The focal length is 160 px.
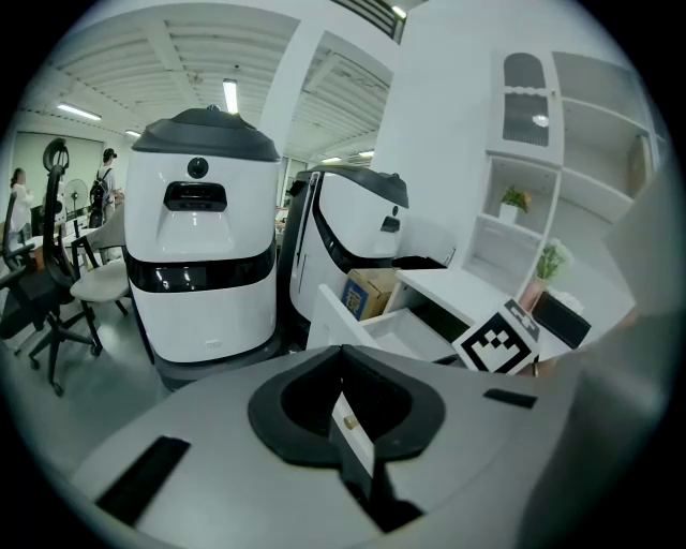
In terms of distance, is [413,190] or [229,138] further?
[413,190]

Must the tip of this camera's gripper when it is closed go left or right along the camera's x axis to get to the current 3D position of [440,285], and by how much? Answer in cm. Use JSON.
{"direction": "right", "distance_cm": 24.8}

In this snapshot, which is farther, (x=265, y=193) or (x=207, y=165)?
(x=265, y=193)

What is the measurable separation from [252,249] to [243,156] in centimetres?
27.1

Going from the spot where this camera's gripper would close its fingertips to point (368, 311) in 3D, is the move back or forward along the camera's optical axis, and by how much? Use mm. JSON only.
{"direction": "forward", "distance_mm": 362}

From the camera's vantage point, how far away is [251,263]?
482 millimetres

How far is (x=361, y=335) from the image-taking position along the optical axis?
0.638 ft

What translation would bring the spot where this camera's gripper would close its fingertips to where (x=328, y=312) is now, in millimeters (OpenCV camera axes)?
(-28, 14, 141)

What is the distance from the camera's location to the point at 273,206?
0.514 metres

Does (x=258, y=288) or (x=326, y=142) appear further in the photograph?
(x=326, y=142)

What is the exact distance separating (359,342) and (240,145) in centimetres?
52.4

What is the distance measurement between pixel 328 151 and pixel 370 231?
4638 millimetres

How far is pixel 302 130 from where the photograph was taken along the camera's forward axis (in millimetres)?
3096

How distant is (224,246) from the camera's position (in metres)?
0.402

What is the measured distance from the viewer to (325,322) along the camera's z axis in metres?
0.260

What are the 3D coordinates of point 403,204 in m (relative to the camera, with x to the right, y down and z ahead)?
(0.324, -0.345, 0.777)

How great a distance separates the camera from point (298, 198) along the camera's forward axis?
2.827 ft

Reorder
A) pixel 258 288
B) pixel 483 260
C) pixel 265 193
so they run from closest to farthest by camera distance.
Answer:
pixel 265 193 < pixel 258 288 < pixel 483 260

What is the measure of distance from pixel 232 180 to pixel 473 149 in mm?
1131

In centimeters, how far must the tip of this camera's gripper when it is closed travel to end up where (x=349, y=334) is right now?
9.9

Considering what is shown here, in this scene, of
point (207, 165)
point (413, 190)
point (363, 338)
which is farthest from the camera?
point (413, 190)

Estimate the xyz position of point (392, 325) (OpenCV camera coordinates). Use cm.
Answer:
(15.2, 16.3, 45.1)

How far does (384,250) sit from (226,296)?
718 mm

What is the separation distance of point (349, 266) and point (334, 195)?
324mm

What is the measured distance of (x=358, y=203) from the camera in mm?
647

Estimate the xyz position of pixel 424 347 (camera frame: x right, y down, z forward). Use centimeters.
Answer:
(23.8, 22.2, 40.5)

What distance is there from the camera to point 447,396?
0.046 metres
